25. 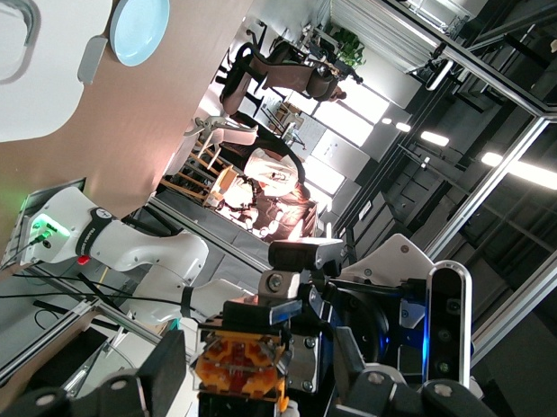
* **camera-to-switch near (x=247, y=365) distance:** 15.4 cm.
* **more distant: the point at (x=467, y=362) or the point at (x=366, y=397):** The point at (x=467, y=362).
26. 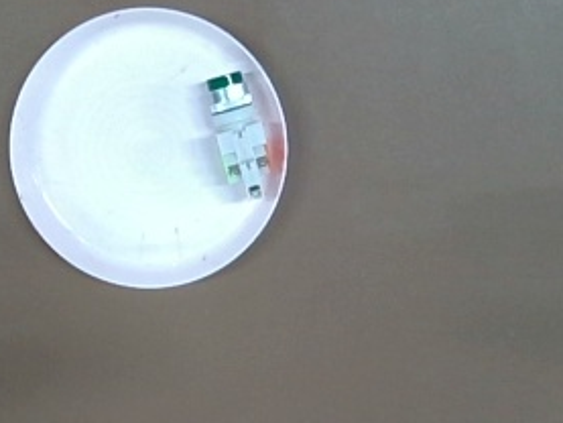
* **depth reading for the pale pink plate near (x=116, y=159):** 53.1 cm.
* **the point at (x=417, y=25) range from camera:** 54.2 cm.
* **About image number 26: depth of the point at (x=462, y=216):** 56.6 cm.
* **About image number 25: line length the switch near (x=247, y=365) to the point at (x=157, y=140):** 127.5 cm.
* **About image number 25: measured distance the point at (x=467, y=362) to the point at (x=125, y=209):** 142.7 cm.
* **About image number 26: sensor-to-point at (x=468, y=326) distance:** 58.0 cm.
